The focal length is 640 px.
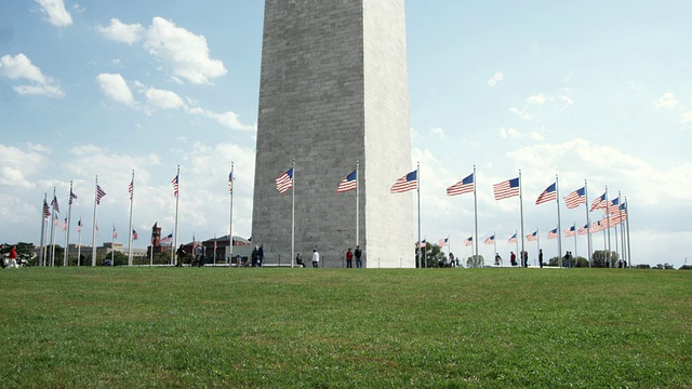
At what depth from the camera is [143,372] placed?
10375mm

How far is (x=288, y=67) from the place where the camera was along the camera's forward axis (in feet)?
155

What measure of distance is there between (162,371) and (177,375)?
393 millimetres

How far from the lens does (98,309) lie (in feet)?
54.7

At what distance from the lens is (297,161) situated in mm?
45688

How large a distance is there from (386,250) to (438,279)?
20788 mm

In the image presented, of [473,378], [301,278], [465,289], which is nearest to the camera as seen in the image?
[473,378]

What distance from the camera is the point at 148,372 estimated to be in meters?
10.4

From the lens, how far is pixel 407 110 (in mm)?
50719

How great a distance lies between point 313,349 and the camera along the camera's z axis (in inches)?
455

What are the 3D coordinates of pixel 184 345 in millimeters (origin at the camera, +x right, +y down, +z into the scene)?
(-3027, 2825, 12039)

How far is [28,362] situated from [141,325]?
3219 mm

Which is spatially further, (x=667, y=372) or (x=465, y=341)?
(x=465, y=341)

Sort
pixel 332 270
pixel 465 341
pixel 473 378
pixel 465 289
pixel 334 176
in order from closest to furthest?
pixel 473 378 → pixel 465 341 → pixel 465 289 → pixel 332 270 → pixel 334 176

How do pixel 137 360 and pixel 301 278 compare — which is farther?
pixel 301 278

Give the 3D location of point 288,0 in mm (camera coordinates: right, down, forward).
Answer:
(-4341, -14566, 48250)

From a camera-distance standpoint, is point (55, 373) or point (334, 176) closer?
point (55, 373)

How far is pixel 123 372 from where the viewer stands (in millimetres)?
10359

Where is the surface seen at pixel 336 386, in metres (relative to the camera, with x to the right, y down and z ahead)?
(-0.14, 2.86, 9.59)

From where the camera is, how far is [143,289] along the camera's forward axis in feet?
70.8

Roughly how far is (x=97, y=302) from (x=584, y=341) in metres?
13.0

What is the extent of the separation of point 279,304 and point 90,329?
17.7ft

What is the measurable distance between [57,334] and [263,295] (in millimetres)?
7320
